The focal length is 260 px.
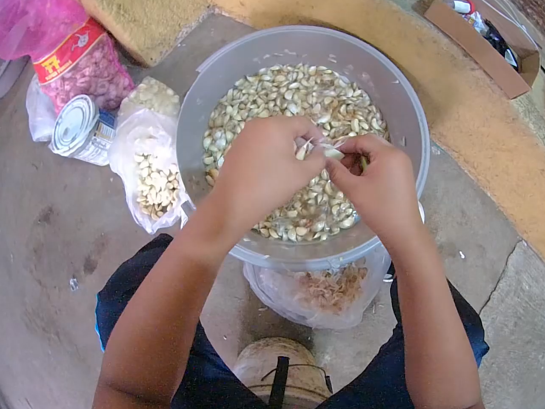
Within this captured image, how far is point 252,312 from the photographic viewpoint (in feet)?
2.346

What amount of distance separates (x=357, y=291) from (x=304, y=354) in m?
0.233

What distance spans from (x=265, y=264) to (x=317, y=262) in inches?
4.15

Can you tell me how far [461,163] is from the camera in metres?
0.712

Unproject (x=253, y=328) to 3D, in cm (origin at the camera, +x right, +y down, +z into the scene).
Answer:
(-6.5, 36.1, 71.1)

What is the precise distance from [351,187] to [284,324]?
1.999 feet

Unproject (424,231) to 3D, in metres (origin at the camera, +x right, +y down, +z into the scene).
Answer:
(0.133, 0.022, 0.202)

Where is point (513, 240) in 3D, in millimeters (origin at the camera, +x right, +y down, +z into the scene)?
(987, 121, 736)

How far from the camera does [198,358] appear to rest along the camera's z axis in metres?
0.320

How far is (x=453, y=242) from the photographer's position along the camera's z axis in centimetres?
71.6

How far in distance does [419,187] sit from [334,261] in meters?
0.253

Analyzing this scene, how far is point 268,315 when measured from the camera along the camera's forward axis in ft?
2.348

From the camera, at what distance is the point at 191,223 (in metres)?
0.203

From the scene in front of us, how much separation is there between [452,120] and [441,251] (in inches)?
16.48

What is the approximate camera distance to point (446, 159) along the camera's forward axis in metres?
0.724

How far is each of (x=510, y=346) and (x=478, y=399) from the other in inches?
41.47

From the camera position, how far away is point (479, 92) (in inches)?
16.66

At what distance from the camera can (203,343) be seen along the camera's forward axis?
0.322 m
